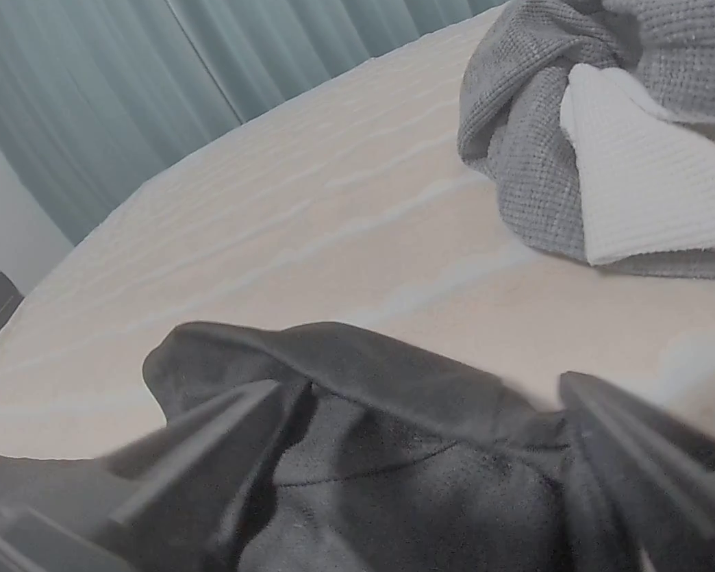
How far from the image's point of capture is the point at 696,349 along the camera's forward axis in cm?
7.6

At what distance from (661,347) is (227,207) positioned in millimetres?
406

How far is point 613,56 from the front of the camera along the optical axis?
10.9cm

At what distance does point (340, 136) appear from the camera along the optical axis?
0.38 meters

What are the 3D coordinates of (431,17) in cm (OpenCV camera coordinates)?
(23.6, -91.0, 97.2)

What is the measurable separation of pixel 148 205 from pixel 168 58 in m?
0.87

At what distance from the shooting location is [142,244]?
482 millimetres

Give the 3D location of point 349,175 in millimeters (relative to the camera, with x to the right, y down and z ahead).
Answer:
(-8, -89, 283)

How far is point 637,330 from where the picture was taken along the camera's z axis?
9.1 centimetres

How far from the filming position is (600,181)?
9.6 centimetres

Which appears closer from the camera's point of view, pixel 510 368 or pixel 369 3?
pixel 510 368

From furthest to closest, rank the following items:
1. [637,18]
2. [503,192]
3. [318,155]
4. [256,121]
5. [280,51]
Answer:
1. [280,51]
2. [256,121]
3. [318,155]
4. [503,192]
5. [637,18]

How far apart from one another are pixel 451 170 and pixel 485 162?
27 mm

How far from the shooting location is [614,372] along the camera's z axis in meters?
0.09

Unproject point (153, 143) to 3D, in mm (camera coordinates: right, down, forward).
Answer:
(-966, -604, 1455)

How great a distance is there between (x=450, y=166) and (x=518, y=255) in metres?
0.10

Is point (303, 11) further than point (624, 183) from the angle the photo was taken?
Yes

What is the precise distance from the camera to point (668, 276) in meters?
0.09

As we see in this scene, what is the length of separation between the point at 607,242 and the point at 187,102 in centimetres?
162.1

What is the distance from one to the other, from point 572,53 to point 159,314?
1.079 ft

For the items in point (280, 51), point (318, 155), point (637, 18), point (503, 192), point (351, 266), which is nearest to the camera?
point (637, 18)

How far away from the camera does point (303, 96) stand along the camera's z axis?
0.87 m

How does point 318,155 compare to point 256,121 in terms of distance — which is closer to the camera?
point 318,155
